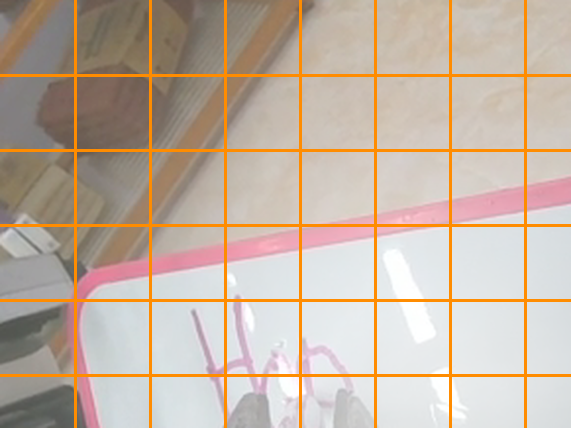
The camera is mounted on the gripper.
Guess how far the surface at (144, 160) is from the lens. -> about 64.8 cm
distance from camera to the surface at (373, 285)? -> about 18.9 cm
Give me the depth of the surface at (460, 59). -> about 50.9 cm
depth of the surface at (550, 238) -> about 16.1 cm
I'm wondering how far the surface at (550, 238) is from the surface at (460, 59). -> about 36.8 cm
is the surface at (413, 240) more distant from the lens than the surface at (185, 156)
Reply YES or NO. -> NO
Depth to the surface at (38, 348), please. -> about 30.1 cm
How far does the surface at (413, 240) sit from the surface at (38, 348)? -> about 18.1 cm
